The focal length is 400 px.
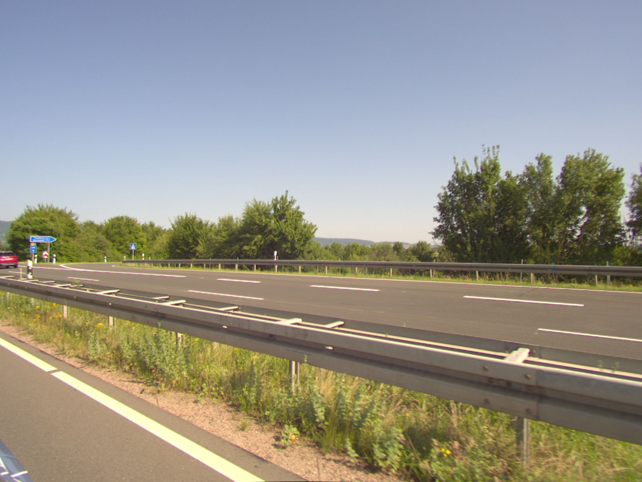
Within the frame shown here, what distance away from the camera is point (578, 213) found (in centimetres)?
1833

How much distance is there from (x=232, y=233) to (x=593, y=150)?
2517 cm

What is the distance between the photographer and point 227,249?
33.0m

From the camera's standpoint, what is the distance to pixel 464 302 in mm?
10951

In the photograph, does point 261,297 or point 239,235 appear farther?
point 239,235

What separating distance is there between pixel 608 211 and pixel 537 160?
3.75 metres

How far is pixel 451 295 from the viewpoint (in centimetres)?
1233

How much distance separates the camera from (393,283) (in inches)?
626

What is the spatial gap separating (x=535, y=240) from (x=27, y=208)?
84678 mm

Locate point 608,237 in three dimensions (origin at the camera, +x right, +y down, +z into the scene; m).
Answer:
(12.29, -0.16, 17.70)

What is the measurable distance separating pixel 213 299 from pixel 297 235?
16.7 m

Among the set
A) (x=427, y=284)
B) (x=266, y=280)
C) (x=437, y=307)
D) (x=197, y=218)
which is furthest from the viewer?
(x=197, y=218)

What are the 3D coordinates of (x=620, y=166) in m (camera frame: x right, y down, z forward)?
(13.48, -3.26, 18.64)

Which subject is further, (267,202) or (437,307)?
(267,202)

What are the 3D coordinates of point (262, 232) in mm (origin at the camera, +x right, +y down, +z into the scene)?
(-4785, -669, 32186)

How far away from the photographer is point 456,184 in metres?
22.0

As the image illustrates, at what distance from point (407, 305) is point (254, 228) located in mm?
22217

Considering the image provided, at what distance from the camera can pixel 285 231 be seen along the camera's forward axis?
29.1 meters

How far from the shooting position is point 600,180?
17900 millimetres

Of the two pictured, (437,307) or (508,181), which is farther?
(508,181)

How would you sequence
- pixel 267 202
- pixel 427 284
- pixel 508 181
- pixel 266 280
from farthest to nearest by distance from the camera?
1. pixel 267 202
2. pixel 508 181
3. pixel 266 280
4. pixel 427 284

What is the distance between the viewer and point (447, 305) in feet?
34.2

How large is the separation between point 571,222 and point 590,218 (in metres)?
0.72
